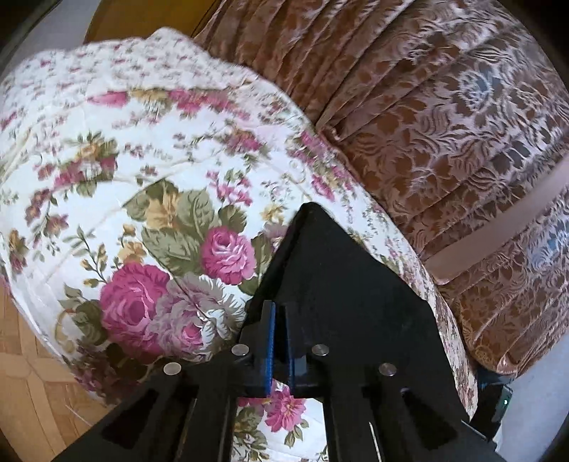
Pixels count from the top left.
Prompt: How far off is point <265, 116> from whoever took this picture in centimeters?
Response: about 38.3 cm

Prompt: How far off is the quilt at <125, 171> from whoever took this picture in centimeters?
Response: about 14.1 cm

Prompt: How far off is the curtain at <445, 124> from whoever took this picture in centimeters?
Response: about 33.9 cm

Prompt: How far off is the black cloth at <338, 284> from whoever took this picture in centimeters?
Response: about 21.2 cm

Prompt: How far off is point <449, 252> from whoever took this picture in centimeters?
Response: about 54.0 cm

Prompt: How far off is point <463, 229> from whoever took this picture in centimeters?
Response: about 50.2 cm

